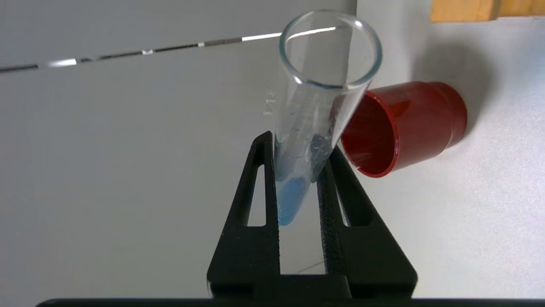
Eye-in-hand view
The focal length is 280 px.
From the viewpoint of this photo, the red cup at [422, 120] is 22.9cm away.
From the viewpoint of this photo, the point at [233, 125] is 36.3cm away.
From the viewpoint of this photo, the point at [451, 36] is 25.0cm away.
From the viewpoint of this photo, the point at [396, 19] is 30.1cm away.
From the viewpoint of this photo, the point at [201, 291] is 45.2cm away.
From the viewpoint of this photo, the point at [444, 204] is 30.3cm away.
